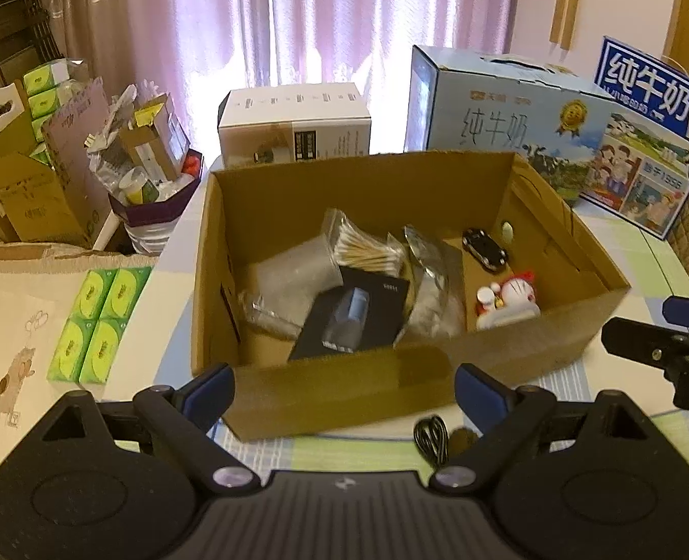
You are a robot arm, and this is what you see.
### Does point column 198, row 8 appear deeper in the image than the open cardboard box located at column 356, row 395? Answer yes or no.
yes

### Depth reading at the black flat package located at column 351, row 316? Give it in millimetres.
approx. 327 millimetres

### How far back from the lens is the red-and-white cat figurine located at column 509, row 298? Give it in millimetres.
approx. 355 millimetres

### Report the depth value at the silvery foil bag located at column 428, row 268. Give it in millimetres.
approx. 343 millimetres

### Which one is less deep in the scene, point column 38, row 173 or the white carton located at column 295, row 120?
the white carton located at column 295, row 120

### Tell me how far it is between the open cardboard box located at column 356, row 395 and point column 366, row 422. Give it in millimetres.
approx. 65 millimetres

